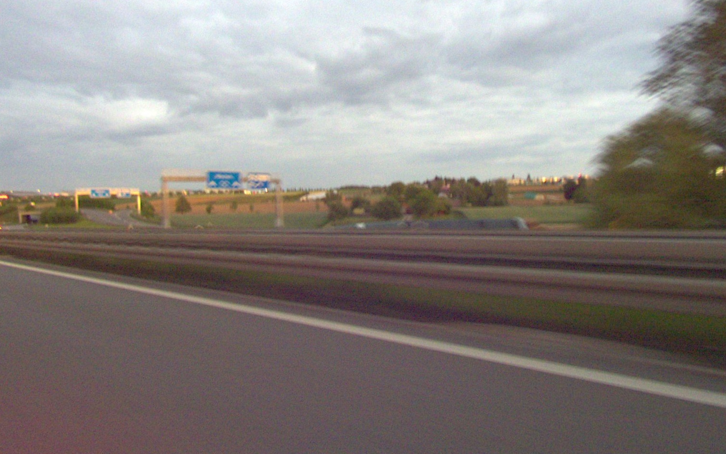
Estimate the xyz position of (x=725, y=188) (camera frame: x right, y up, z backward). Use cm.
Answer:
(3042, 317, -4015)

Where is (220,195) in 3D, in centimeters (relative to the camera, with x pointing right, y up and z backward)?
(-1971, 421, -6577)

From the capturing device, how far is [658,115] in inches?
1828

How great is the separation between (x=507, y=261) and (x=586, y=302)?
11.6 feet

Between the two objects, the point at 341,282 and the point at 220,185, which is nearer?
the point at 341,282

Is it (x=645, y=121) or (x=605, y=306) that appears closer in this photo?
(x=605, y=306)

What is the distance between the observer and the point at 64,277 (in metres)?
14.0

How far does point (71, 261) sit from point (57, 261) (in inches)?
39.2

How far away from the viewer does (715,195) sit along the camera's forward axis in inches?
1573

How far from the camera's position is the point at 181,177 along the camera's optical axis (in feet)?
205

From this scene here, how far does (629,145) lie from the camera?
46439 millimetres

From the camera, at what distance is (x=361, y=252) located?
1196 cm

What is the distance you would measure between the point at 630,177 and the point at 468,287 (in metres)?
43.3

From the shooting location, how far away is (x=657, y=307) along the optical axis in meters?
5.22

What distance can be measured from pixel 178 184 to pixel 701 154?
188ft

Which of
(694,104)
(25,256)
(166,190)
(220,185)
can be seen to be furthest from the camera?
(220,185)

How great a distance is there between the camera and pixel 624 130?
162 ft

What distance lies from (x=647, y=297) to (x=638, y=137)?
160ft

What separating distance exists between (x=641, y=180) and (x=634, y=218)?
8386mm

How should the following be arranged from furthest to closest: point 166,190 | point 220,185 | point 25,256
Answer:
point 220,185 > point 166,190 > point 25,256

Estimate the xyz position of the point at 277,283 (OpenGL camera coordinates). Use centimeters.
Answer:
(-186, -118, -1036)

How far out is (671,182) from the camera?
4153cm

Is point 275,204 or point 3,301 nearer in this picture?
point 3,301
